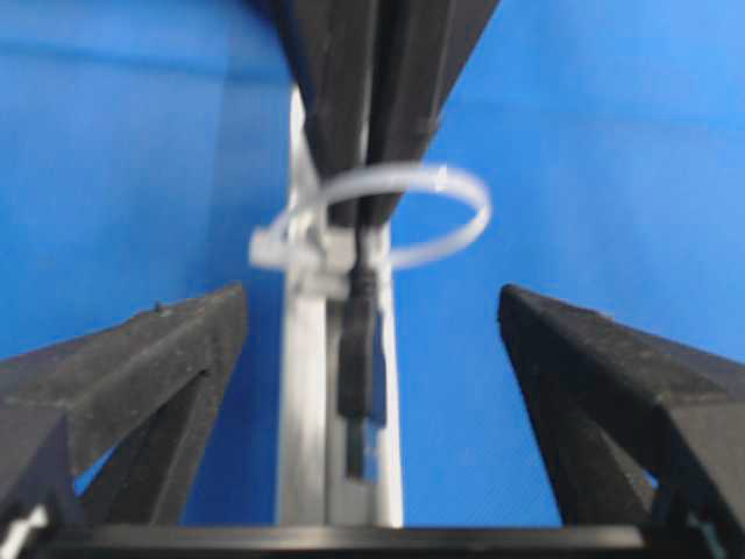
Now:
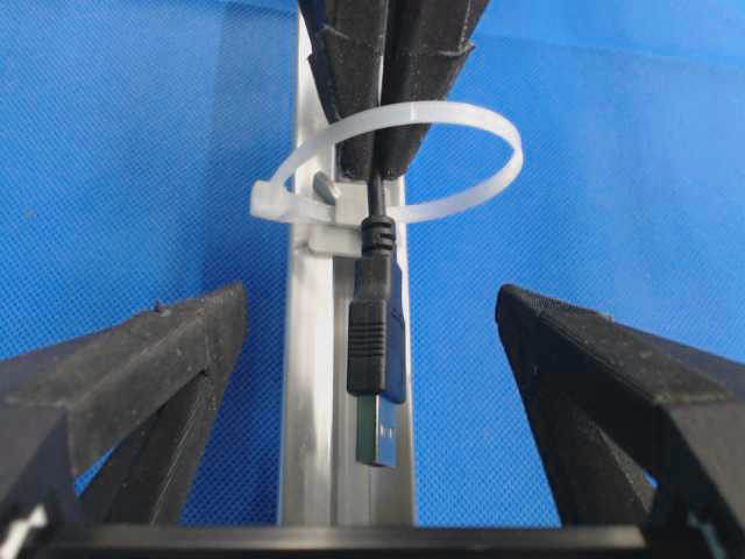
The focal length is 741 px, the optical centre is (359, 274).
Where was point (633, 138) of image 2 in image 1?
[600, 185]
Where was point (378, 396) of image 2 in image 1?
[364, 420]
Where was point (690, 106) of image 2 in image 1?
[653, 156]
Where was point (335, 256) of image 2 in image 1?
[326, 298]
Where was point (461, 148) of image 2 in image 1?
[441, 198]
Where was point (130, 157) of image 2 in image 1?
[140, 211]
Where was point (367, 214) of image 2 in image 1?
[353, 264]
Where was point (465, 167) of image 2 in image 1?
[445, 215]
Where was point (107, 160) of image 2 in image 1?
[118, 213]
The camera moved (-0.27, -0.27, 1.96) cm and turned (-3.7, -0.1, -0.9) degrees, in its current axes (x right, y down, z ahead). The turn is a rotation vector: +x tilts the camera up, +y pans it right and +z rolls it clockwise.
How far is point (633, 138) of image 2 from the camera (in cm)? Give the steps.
Match in image 1: (600, 185)
Lens distortion: small
Without the rotation = (600, 185) rotated by (3.7, 0.1, 0.9) degrees = (606, 140)
Parallax in x = 606 − 633 = -27 px
Pixels from centre = 606 − 359 = 247 px
Depth = (focal length × move right − pixels from centre × move ahead) / parallax = (741 × (-0.27) − 247 × 1.96) / (-27) = (-200.07 − 484.12) / (-27) = -684.19 / (-27) = 25.3 cm
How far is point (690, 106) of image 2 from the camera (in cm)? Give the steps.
Match in image 1: (653, 156)
Lens distortion: small
Without the rotation = (653, 156) rotated by (3.7, 0.1, 0.9) degrees = (660, 111)
Parallax in x = 660 − 690 = -30 px
Pixels from centre = 660 − 359 = 301 px
Depth = (focal length × move right − pixels from centre × move ahead) / parallax = (741 × (-0.27) − 301 × 1.96) / (-30) = (-200.07 − 589.96) / (-30) = -790.03 / (-30) = 26.3 cm
